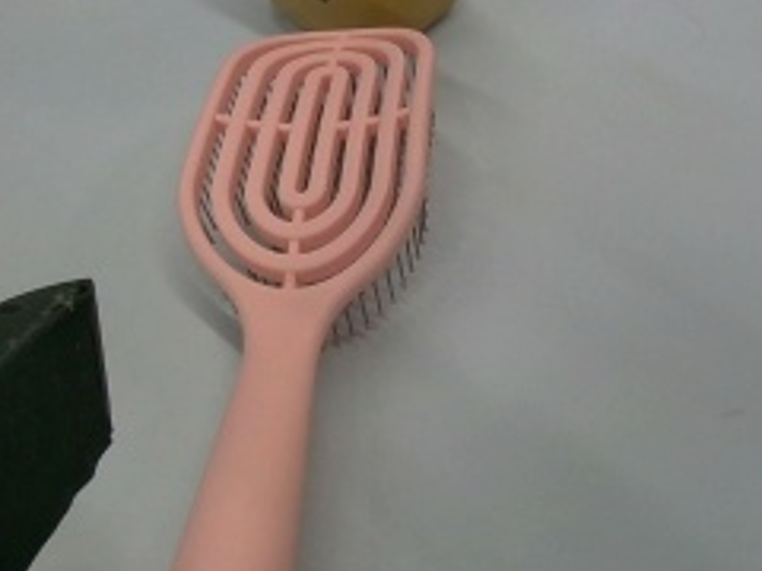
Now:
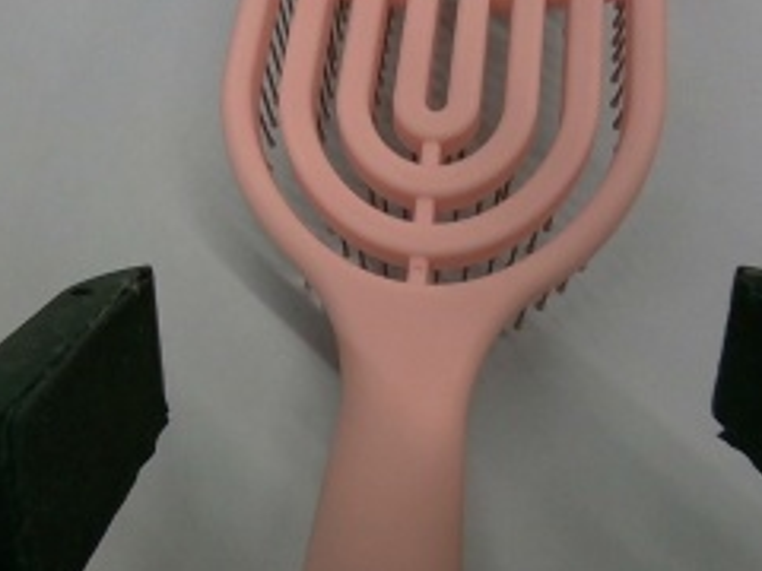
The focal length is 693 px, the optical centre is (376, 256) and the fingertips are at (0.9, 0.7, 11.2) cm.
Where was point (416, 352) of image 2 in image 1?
[285, 326]
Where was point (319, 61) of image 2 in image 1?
[235, 172]
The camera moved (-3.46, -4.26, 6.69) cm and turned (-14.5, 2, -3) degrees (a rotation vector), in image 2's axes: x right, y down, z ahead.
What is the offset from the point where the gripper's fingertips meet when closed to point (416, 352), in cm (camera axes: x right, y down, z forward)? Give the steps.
Match in image 1: (285, 326)
Lens distortion: small
With the camera's turn undone = (285, 326) rotated by (14.5, -2, 3) degrees = (260, 144)
Shift in y = 144 − 352 = -208 px
Pixels from centre = 144 − 256 = -112 px
Depth = (focal length × move down − pixels from centre × move ahead) / shift = (693 × (-4.26) − (-112) × 6.69) / (-208) = (-2952.18 − (-749.28)) / (-208) = -2202.9 / (-208) = 10.6 cm
Right of the camera = (x − centre x) × depth / focal length = (416 − 376) × 10.6 / 693 = 0.6 cm
Down from the camera = (y − centre y) × depth / focal length = (352 − 256) × 10.6 / 693 = 1.5 cm
Offset = (right, down, depth) − fingertips = (0.6, 1.5, 10.6) − (0.9, 0.7, 11.2) = (-0.3, 0.8, -0.6) cm
Between the fingers? yes
